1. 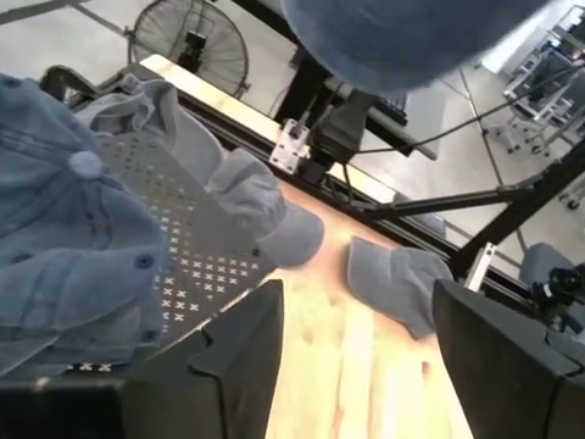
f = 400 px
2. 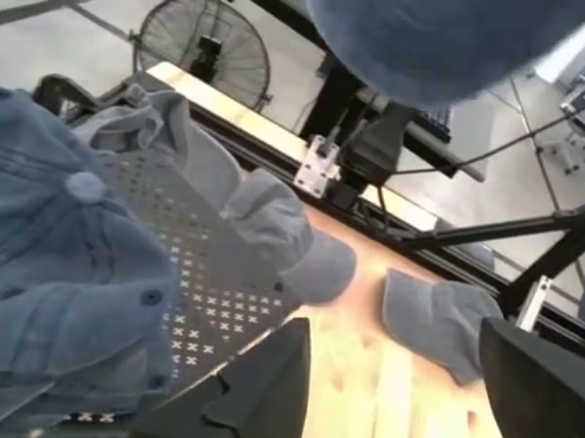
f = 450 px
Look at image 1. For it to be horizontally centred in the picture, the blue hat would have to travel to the right.
